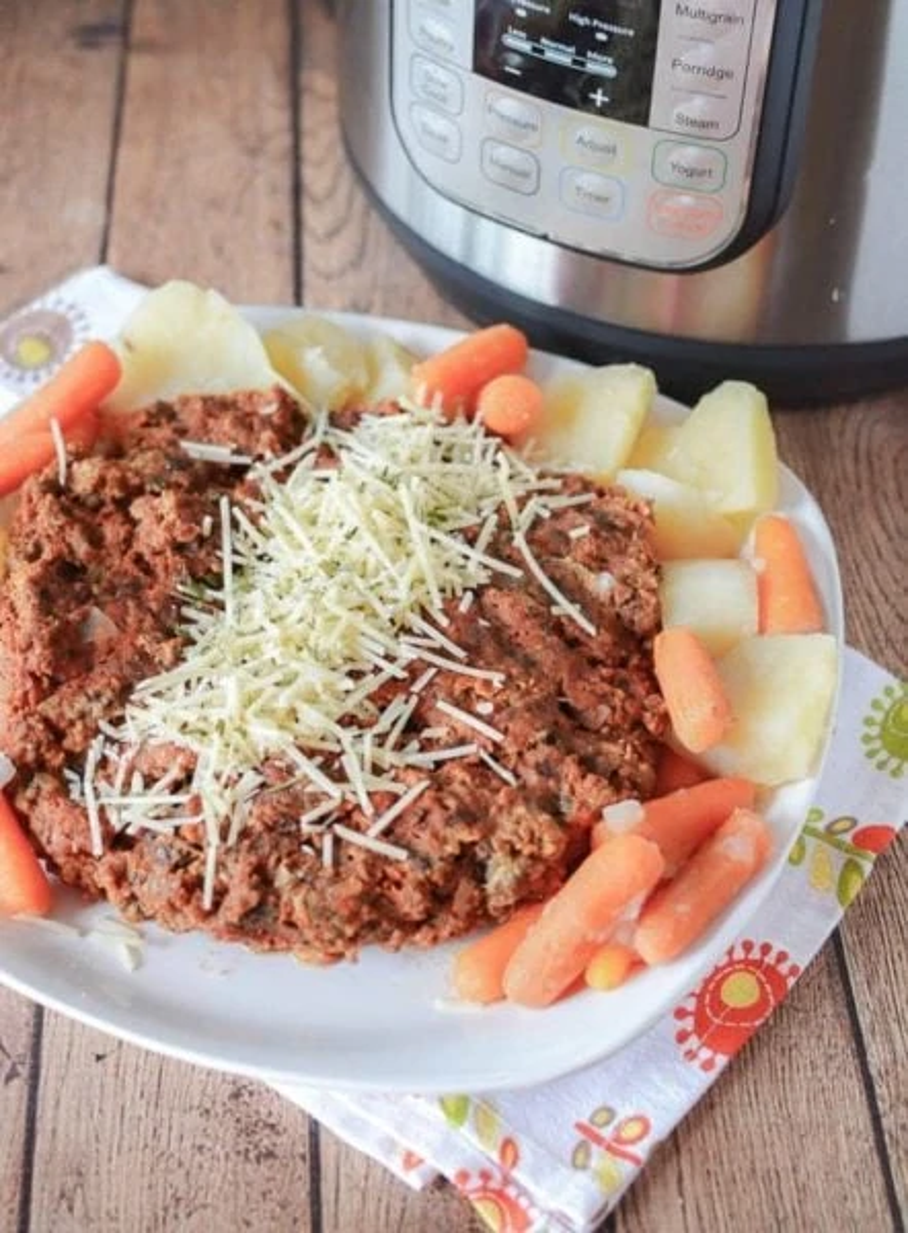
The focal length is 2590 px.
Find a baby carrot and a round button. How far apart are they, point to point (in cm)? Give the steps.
Baby carrot: at (582, 919), depth ≈ 70.4 cm
Round button: at (683, 214), depth ≈ 84.6 cm
Gap across the image ≈ 21.8 cm
Depth gap = 84.6 - 70.4 = 14.2 cm
Straight-line distance = sqrt(gap across the image^2 + depth gap^2) = sqrt(21.8^2 + 14.2^2) = 26.0 cm
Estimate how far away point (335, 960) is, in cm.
71.7
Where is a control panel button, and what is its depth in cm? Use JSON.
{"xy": [689, 167], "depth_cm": 83.2}
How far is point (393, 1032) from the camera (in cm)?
70.5
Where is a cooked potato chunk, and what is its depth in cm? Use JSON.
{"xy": [187, 350], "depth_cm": 85.1}
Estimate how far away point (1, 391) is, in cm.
92.1
